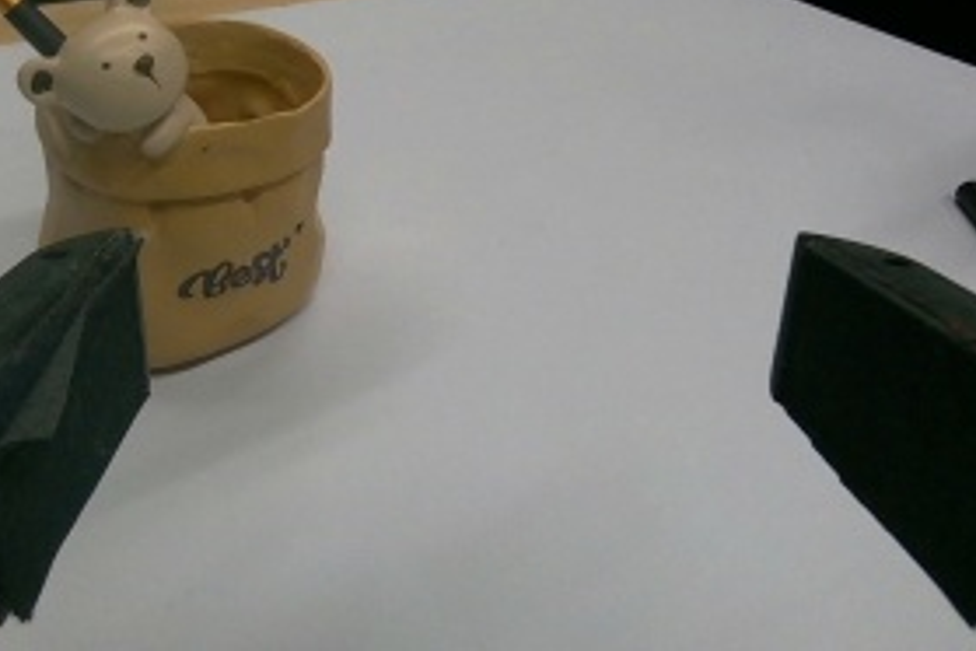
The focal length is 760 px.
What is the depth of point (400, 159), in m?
0.328
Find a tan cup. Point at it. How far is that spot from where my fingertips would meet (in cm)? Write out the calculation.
Where the fingertips would meet: at (454, 283), depth ≈ 11.4 cm
Tan cup: at (215, 201), depth ≈ 19.0 cm
Ahead = object depth - fingertip depth = 19.0 - 11.4 = 7.6 cm
Right of the fingertips ≈ -5.3 cm
Down from the fingertips ≈ -1.5 cm
Distance = sqrt(ahead^2 + right^2 + down^2) = sqrt(7.6^2 + (-5.3)^2 + (-1.5)^2) = 9.4 cm
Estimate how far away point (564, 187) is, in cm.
32.5
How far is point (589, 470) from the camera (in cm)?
20.6
